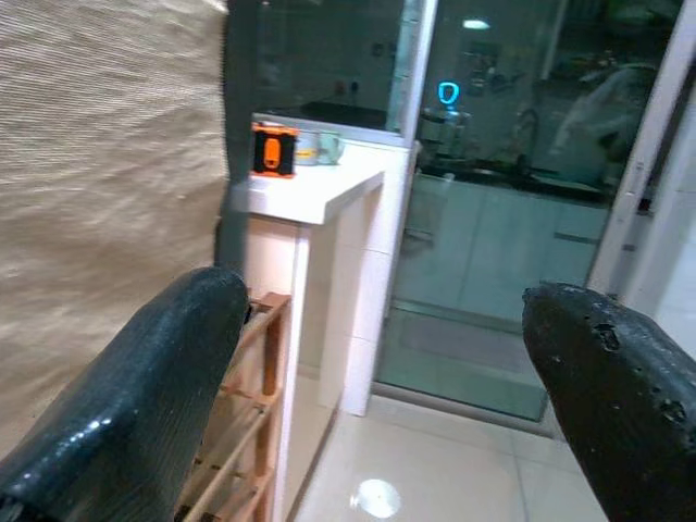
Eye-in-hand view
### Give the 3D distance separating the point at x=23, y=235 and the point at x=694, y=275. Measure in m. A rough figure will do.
Looks like 1.17 meters.

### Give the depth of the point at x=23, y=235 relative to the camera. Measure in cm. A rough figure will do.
The depth is 25 centimeters.

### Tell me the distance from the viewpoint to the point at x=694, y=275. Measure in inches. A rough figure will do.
Roughly 38 inches.

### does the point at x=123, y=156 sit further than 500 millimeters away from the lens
no

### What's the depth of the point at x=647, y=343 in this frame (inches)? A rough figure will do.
Estimated at 3 inches.

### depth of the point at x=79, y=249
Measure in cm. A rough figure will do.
Its depth is about 29 centimeters.

